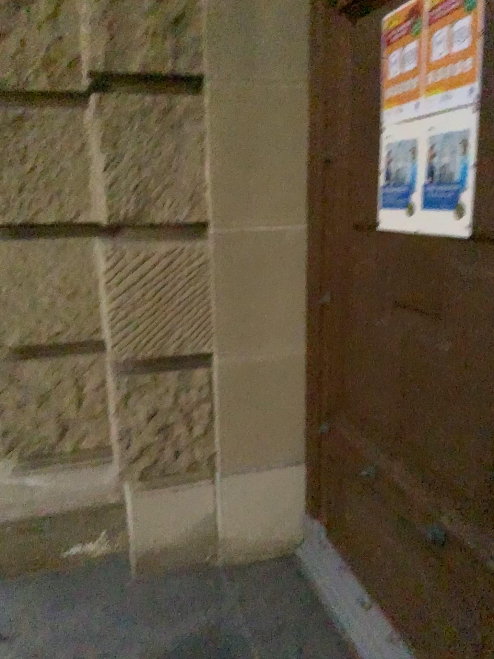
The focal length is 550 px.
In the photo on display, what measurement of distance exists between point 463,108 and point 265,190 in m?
0.88

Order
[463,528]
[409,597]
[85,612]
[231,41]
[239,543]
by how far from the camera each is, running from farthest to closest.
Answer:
[239,543]
[85,612]
[231,41]
[409,597]
[463,528]

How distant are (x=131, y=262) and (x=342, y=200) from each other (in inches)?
31.3

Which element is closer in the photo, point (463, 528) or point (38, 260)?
point (463, 528)

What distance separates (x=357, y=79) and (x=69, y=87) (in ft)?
3.73

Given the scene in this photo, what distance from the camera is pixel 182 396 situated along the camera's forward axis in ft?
7.19

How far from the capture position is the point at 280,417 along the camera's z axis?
2293 millimetres

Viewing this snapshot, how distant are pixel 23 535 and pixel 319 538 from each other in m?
1.29

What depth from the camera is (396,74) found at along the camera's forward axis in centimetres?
155

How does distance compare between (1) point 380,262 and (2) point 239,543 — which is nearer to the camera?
(1) point 380,262

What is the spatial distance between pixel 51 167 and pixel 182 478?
4.56 ft

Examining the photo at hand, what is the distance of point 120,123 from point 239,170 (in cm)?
45

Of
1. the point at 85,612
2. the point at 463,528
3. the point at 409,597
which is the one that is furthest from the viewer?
the point at 85,612

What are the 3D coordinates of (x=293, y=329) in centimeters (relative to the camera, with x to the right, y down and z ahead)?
(19, 3, 222)

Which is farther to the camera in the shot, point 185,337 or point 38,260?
point 38,260

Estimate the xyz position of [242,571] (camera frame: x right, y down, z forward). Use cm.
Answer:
(-2, 106, 234)

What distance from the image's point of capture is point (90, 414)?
2475mm

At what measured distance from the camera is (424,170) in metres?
1.47

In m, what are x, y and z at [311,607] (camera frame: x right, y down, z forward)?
(0.25, 1.10, 2.11)

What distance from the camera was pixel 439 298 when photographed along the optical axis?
1.45m

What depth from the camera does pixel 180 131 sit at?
6.50ft

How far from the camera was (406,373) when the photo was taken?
1.63 m

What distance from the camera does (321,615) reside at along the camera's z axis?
207 cm
